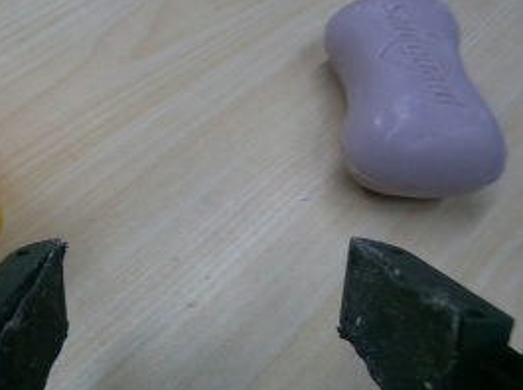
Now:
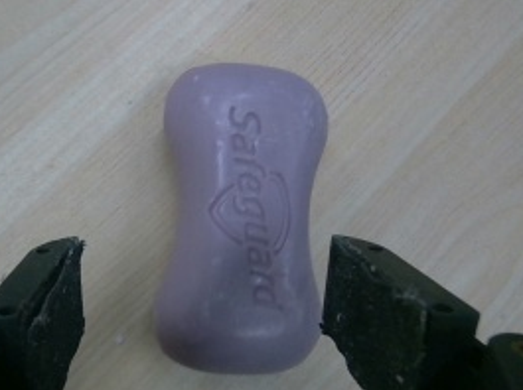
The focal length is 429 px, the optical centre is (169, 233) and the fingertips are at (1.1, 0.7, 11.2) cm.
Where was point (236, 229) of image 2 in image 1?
[407, 62]
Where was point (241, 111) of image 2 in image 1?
[391, 4]
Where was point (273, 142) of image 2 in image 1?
[420, 17]
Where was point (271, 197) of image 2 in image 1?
[429, 44]
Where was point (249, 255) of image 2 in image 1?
[424, 76]
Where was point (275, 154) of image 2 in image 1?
[424, 22]
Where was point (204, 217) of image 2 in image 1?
[377, 62]
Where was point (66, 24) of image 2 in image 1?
[254, 11]
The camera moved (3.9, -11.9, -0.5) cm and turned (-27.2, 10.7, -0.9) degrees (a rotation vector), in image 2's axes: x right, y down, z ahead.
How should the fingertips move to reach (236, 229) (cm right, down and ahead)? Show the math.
Match in image 1: (407, 62)
Lens distortion: small
Without the rotation = (407, 62) rotated by (27.2, -10.7, 0.9) degrees = (382, -214)
Disparity in y = -214 − 229 = -443 px
Pixels from centre = -214 − 233 = -447 px
Depth = (focal length × move down − pixels from centre × move ahead) / disparity = (429 × (-11.9) − (-447) × (-0.5)) / (-443) = (-5105.1 − 223.5) / (-443) = -5328.6 / (-443) = 12.0 cm
Right of the camera = (x − centre x) × depth / focal length = (236 − 169) × 12.0 / 429 = 1.9 cm
Down from the camera = (y − centre y) × depth / focal length = (229 − 233) × 12.0 / 429 = -0.1 cm
From the fingertips = (right, down, depth) − fingertips = (1.9, -0.1, 12.0) − (1.1, 0.7, 11.2) = (0.8, -0.8, 0.8) cm
Between the fingers? maybe
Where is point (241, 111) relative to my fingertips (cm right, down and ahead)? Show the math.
Match in image 1: (391, 4)
Lens distortion: small
Without the rotation = (391, 4) rotated by (27.2, -10.7, 0.9) degrees = (385, -326)
Disparity in y = -326 − 111 = -437 px
Pixels from centre = -326 − 233 = -559 px
Depth = (focal length × move down − pixels from centre × move ahead) / disparity = (429 × (-11.9) − (-559) × (-0.5)) / (-437) = (-5105.1 − 279.5) / (-437) = -5384.6 / (-437) = 12.3 cm
Right of the camera = (x − centre x) × depth / focal length = (241 − 169) × 12.3 / 429 = 2.1 cm
Down from the camera = (y − centre y) × depth / focal length = (111 − 233) × 12.3 / 429 = -3.5 cm
From the fingertips = (right, down, depth) − fingertips = (2.1, -3.5, 12.3) − (1.1, 0.7, 11.2) = (1.0, -4.2, 1.1) cm
Between the fingers? no
